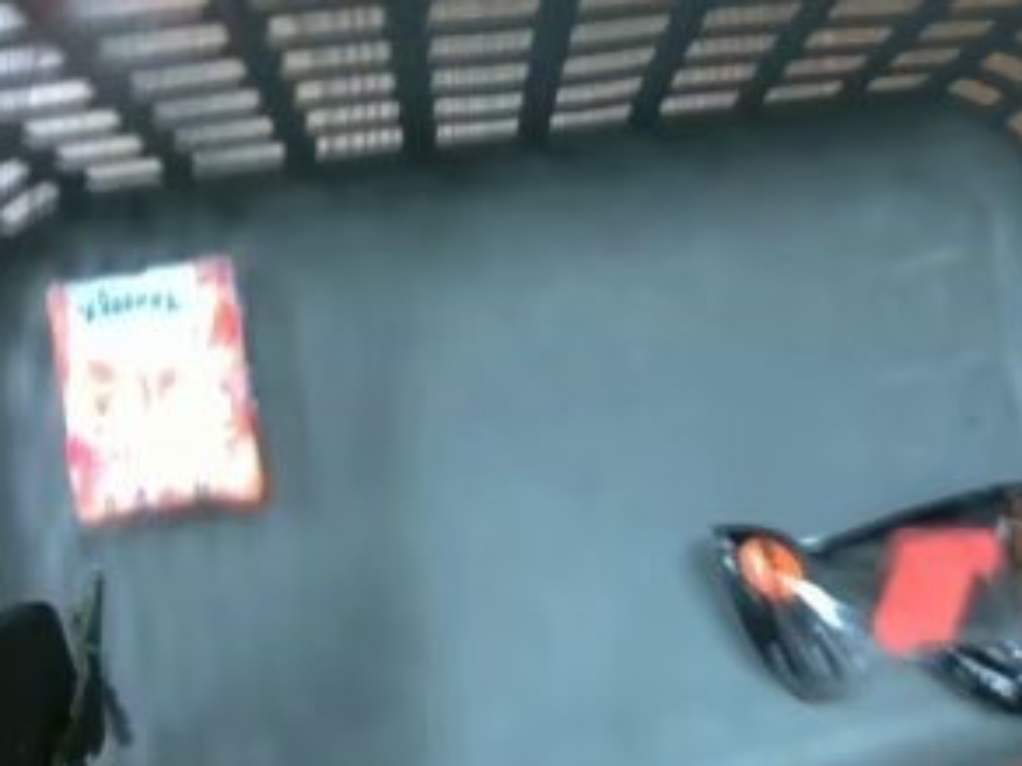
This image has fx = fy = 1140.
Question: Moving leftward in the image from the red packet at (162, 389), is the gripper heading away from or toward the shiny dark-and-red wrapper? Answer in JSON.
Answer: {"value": "away from"}

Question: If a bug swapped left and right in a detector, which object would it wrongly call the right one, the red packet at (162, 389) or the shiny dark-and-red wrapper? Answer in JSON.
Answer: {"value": "the red packet"}

